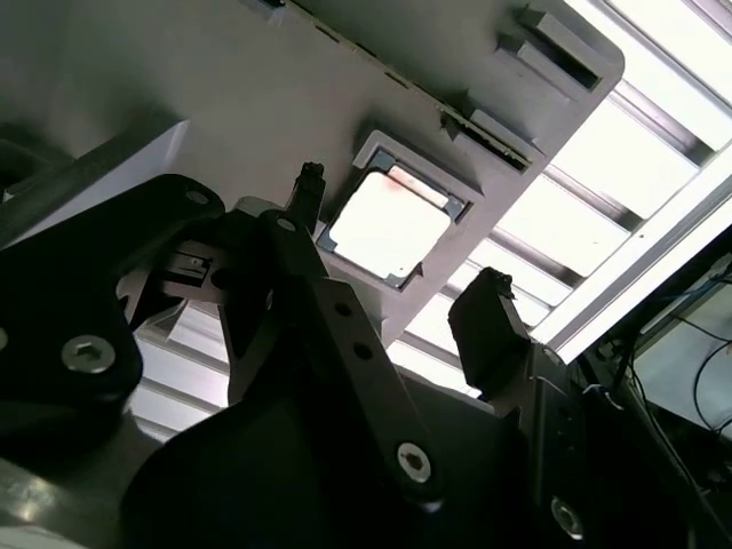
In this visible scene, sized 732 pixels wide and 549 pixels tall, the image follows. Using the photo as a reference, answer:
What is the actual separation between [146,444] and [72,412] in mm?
11

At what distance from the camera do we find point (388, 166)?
0.190 meters

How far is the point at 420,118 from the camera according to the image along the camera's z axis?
189mm

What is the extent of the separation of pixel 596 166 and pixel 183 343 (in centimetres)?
24.2

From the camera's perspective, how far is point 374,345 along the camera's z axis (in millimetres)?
81

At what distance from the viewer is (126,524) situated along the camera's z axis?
5.1 centimetres

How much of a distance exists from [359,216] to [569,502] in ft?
0.482

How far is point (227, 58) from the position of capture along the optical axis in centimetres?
17.9

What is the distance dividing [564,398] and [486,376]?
0.094ft

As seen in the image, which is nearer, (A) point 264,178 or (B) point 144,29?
(B) point 144,29

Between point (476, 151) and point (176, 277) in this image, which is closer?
point (176, 277)

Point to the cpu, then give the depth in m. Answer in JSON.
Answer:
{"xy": [389, 223], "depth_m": 0.200}

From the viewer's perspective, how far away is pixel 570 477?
75mm

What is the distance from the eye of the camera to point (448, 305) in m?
0.253

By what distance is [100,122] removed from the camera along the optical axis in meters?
0.193

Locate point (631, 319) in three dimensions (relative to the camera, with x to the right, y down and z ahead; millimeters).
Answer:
(681, 120, 1144)

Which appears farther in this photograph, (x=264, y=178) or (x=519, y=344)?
(x=264, y=178)

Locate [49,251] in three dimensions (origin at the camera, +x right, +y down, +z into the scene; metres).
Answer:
(-0.052, -0.004, 0.074)
